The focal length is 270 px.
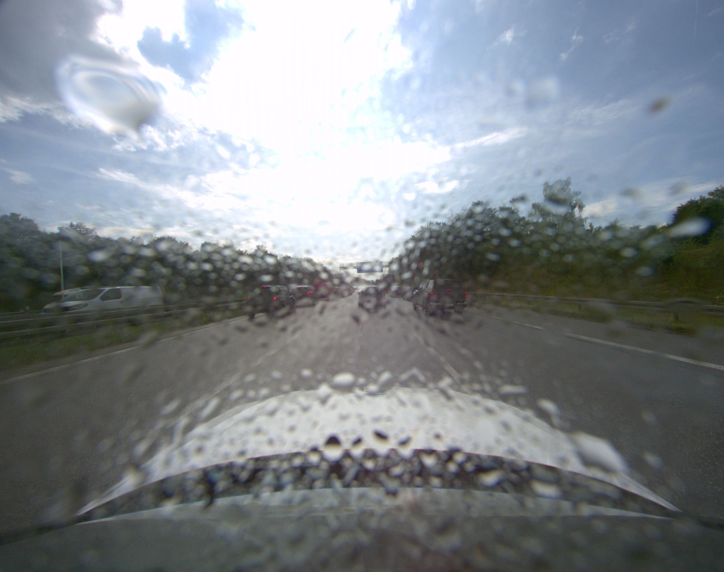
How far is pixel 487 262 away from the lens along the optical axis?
34.6m

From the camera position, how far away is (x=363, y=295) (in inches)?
647

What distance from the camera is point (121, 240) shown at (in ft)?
213

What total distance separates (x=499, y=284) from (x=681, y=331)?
23560 millimetres

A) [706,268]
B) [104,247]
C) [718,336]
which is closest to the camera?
[718,336]

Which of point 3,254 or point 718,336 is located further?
point 3,254

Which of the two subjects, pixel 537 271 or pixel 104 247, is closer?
pixel 537 271

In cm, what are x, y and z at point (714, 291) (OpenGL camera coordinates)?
(1654, -33, -1289)

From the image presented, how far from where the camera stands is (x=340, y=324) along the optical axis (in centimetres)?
1075

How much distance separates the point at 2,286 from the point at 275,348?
4044cm

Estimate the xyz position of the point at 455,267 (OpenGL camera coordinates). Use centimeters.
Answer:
(1420, 267, -4357)

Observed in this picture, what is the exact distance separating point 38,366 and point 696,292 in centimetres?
2473

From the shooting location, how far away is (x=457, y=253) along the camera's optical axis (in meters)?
38.8

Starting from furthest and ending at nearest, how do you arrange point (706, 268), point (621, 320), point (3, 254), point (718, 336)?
point (3, 254)
point (706, 268)
point (621, 320)
point (718, 336)

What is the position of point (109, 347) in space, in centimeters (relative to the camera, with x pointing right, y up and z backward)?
(-694, -169, -731)

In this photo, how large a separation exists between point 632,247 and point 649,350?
18893 millimetres

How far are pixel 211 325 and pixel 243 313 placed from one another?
401cm

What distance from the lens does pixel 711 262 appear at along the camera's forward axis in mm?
13769

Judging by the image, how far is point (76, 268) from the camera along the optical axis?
165ft

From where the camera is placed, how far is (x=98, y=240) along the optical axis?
5964cm

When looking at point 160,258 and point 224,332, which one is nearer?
point 224,332

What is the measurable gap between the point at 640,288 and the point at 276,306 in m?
21.3

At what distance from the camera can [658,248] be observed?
16998mm
